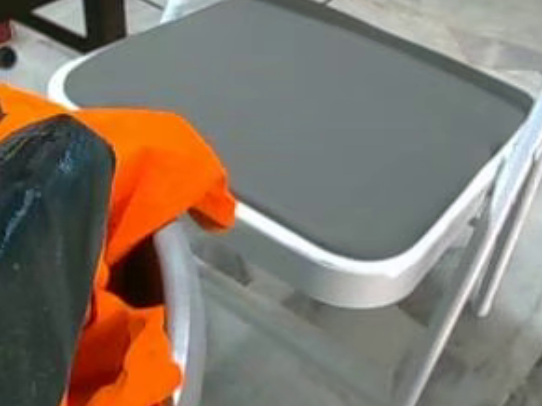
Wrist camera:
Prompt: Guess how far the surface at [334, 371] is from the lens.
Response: The depth is 956 mm.

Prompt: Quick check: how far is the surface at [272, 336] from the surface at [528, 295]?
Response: roughly 386 mm

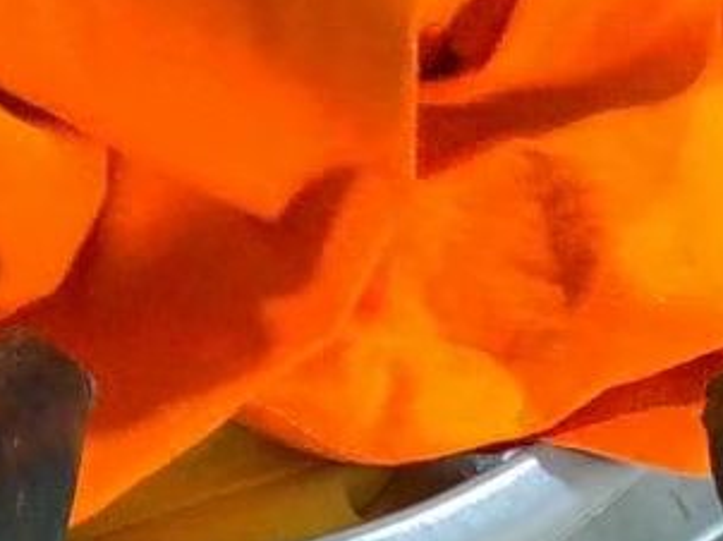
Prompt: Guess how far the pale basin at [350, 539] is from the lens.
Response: The depth is 142 mm.

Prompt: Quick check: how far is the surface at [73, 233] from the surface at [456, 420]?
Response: roughly 65 mm

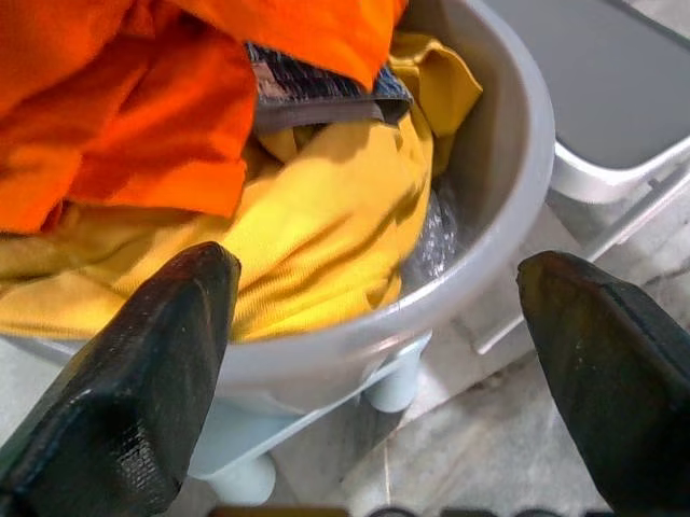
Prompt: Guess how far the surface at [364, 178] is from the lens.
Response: The depth is 211 mm.

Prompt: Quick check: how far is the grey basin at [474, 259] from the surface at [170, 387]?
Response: roughly 126 mm

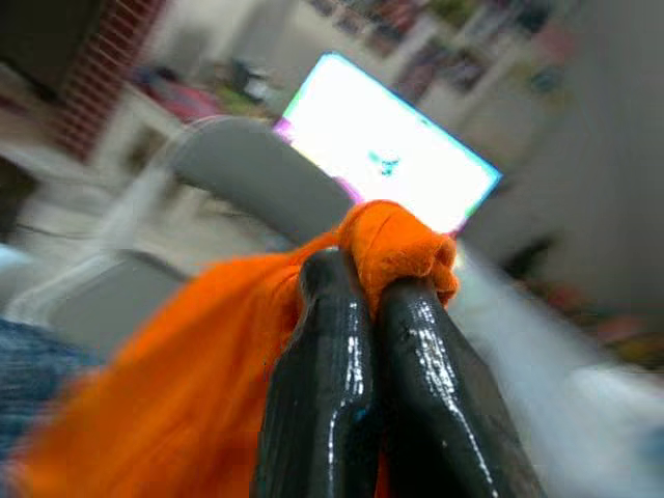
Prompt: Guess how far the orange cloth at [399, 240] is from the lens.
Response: The depth is 76 mm.

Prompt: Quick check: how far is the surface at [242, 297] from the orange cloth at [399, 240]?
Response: roughly 60 mm

